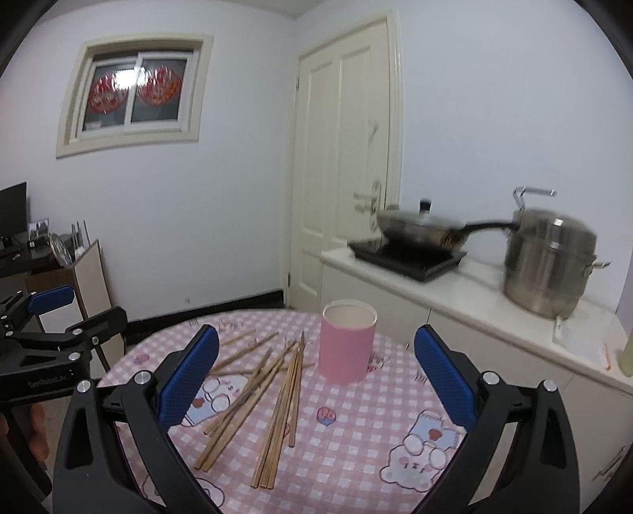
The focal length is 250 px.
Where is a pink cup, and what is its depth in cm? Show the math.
Location: (352, 316)
Edges: (320, 338), (373, 346)
Apparent size = √((373 − 320)² + (346 − 338)²) = 54 px
Actual size ≈ 7.8 cm
Distance = focal length × actual size / apparent size = 250 × 7.8 / 54 = 36.1 cm
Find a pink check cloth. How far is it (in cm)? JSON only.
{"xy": [376, 441], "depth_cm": 23.7}
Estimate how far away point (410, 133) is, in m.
0.946
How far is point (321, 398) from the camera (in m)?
0.314
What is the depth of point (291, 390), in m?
0.322
